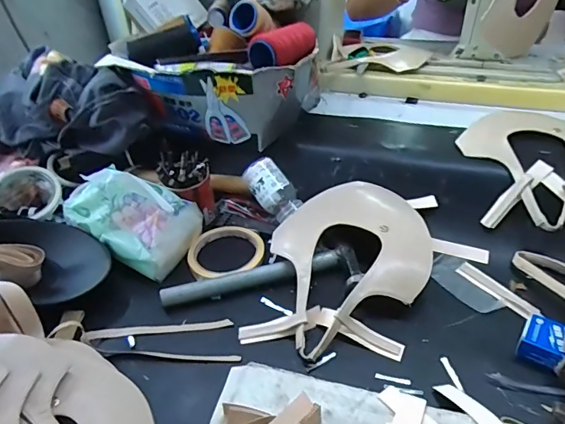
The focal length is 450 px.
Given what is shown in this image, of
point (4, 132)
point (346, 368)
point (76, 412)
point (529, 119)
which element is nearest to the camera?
point (76, 412)

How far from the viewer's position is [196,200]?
579 millimetres

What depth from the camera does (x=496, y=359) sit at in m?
0.430

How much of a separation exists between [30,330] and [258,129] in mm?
356

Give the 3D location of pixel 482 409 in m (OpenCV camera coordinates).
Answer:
(0.162, 0.160, 0.370)

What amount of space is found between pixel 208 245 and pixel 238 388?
225mm

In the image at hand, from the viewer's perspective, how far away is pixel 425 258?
0.485 m

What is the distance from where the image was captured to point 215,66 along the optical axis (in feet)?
1.845

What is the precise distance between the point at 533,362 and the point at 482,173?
230 mm

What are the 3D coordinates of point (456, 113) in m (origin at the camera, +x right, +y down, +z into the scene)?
(0.257, -0.145, 0.671)

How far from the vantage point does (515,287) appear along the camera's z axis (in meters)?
0.493

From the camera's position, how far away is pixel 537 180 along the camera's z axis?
52.6 centimetres

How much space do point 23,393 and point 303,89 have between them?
49.1 centimetres

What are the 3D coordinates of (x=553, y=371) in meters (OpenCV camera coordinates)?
(0.239, 0.141, 0.405)

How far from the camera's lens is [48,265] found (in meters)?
0.535

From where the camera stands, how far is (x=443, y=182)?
56.5 cm

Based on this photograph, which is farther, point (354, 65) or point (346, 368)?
point (354, 65)

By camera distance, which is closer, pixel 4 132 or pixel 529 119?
pixel 529 119

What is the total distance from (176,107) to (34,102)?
0.650 feet

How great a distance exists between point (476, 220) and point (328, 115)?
273 mm

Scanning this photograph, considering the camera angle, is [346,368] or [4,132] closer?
[346,368]

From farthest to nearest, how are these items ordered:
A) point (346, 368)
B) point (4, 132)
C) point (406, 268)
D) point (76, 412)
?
point (4, 132) → point (406, 268) → point (346, 368) → point (76, 412)

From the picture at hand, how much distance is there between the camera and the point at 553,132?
0.581m
